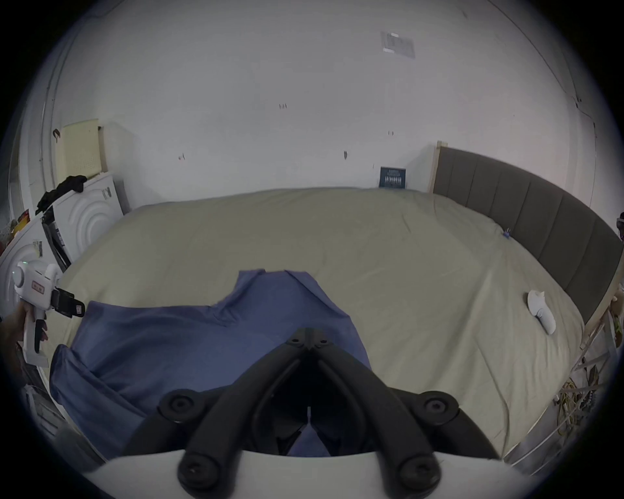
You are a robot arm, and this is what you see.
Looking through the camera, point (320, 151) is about 92.1 cm away.
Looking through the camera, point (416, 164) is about 96.7 cm away.
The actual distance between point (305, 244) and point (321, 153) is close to 70.3 cm.
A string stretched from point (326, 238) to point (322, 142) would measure 69.6 cm.
